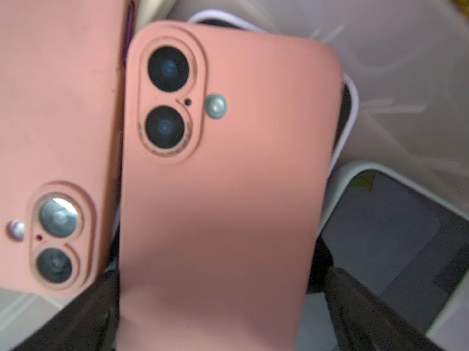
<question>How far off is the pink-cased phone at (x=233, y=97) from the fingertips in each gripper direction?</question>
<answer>Right: 0.7 cm / up: 7.3 cm / forward: 1.2 cm</answer>
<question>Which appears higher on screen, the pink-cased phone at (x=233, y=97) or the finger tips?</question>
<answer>The pink-cased phone at (x=233, y=97)</answer>
